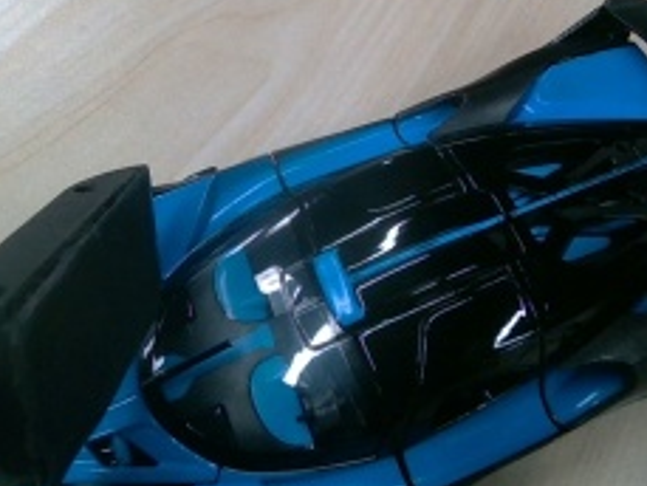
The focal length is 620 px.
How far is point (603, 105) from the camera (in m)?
0.119
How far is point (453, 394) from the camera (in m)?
0.092
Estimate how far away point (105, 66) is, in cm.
15.5
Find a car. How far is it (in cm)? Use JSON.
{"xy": [408, 323], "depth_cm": 9.2}
